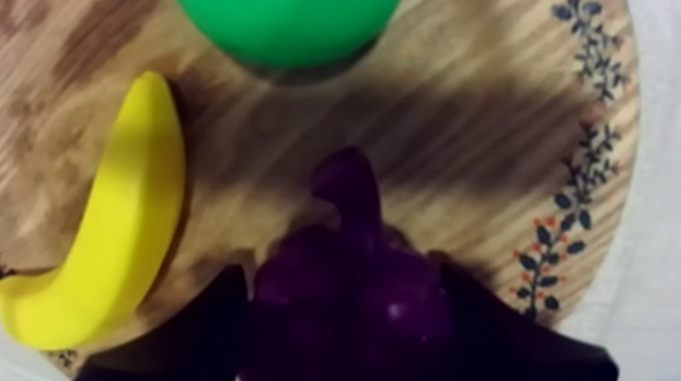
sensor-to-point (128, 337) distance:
7.1 inches
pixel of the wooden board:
(457, 114)
